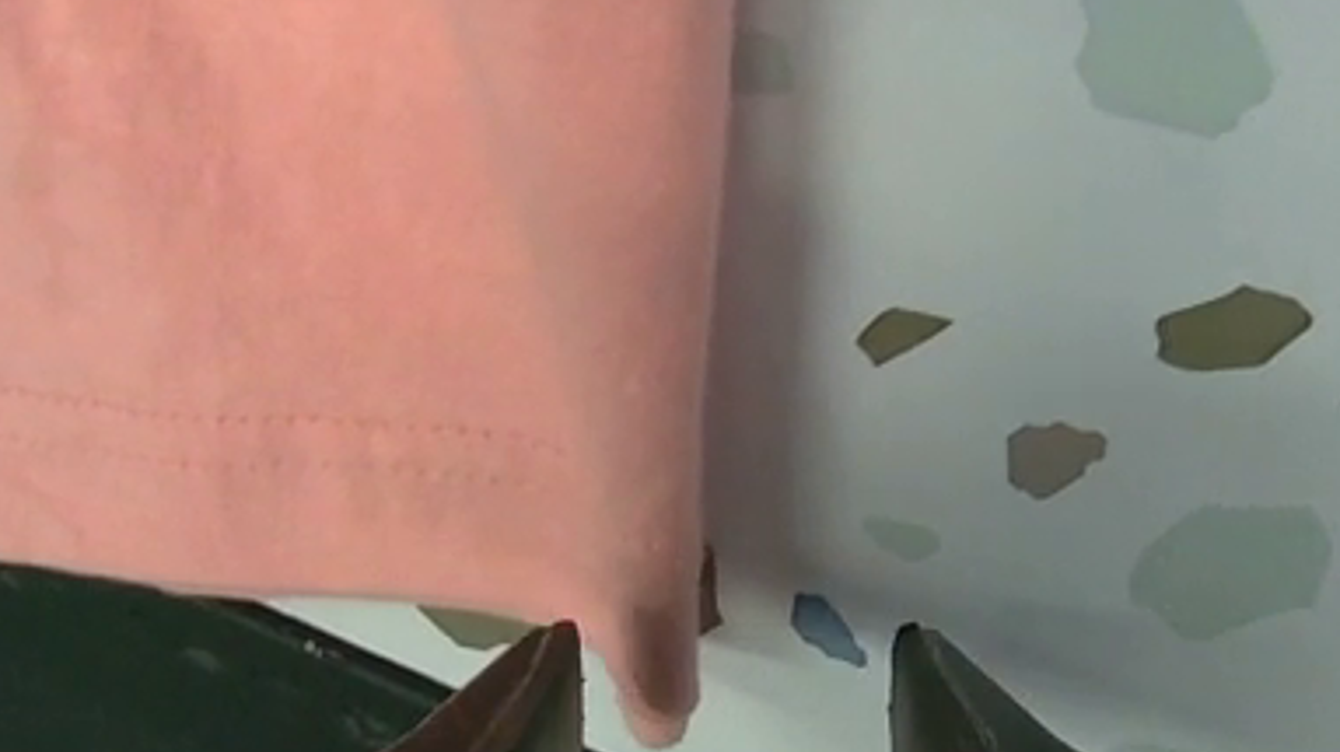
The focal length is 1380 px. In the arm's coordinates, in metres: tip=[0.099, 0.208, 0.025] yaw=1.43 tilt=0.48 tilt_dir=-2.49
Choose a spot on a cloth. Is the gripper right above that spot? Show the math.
Cloth: pixel (162, 50)
Where the gripper would land: (786, 567)
Offset right in the image ≈ -0.067 m
Offset up in the image ≈ 0.057 m
Image right, in the arm's axes = (cos(yaw), sin(yaw)) = (cos(1.43), sin(1.43)) = (0.140, 0.990)
Image up, in the arm's axes = (-sin(yaw), cos(yaw)) = (-0.990, 0.140)
Move = offset right * image right + offset up * image up = -0.067 * (0.140, 0.990) + 0.057 * (-0.990, 0.140) = (-0.066, -0.058) m
Goal = tip + move = (0.099, 0.208) + (-0.066, -0.058) = (0.033, 0.150) m
Distance to move = sqrt((-0.066)^2 + (-0.058)^2) = 0.088 m
Lined up (within 0.02 m)? 0.088 >= 0.02, so no
